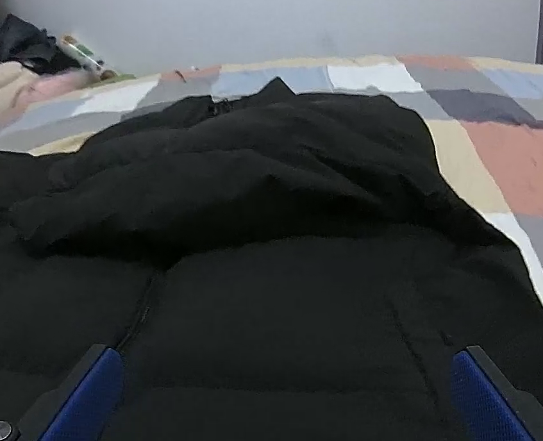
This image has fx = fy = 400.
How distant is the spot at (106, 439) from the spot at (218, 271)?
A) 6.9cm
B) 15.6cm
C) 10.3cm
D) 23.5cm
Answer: B
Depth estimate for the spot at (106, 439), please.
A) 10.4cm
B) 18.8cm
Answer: B
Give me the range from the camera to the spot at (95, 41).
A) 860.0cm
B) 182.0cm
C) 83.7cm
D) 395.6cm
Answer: B
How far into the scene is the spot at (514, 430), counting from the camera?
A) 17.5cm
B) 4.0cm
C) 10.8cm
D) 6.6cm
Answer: D
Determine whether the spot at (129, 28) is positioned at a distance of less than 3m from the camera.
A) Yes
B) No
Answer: A
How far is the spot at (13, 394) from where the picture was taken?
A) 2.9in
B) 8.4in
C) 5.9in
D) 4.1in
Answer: B
